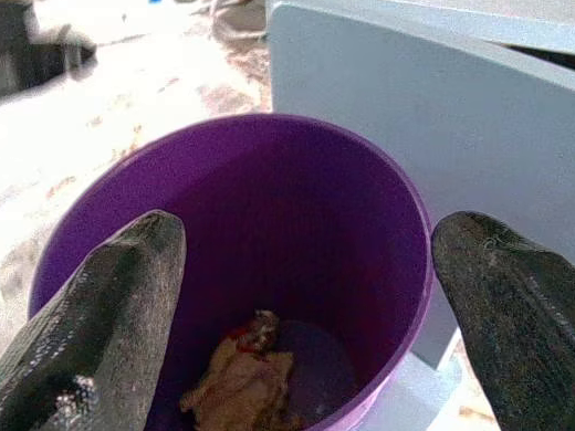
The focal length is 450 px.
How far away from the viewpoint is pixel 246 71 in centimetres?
150.0

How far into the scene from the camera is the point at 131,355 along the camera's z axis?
6.4 centimetres

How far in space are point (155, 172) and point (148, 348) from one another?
0.336 meters

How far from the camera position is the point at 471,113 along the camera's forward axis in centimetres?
36.3

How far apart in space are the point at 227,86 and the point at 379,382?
1.354 metres

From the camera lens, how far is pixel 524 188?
0.361 m

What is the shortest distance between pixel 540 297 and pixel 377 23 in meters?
0.366

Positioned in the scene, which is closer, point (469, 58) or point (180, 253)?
point (180, 253)

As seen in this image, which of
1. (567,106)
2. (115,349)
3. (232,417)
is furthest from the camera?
(232,417)

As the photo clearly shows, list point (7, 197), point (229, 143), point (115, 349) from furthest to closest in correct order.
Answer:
point (7, 197)
point (229, 143)
point (115, 349)

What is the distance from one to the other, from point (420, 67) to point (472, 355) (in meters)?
0.332

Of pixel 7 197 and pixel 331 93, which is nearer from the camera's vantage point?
pixel 331 93

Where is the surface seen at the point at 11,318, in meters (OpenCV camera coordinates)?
(-0.622, 0.233, 0.998)

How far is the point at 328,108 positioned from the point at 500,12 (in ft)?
1.413

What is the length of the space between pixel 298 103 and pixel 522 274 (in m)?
0.448

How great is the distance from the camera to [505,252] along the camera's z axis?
0.077m

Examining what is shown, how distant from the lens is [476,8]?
0.725 metres

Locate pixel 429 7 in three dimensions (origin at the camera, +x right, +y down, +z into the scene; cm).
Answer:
(24.0, -35.3, 75.1)

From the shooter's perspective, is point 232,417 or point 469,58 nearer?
point 469,58

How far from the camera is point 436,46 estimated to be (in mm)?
356

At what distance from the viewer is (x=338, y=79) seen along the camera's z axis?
0.441 m

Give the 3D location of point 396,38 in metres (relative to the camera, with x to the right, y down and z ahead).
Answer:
(0.092, -0.151, 0.377)

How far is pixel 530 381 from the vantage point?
0.227 ft
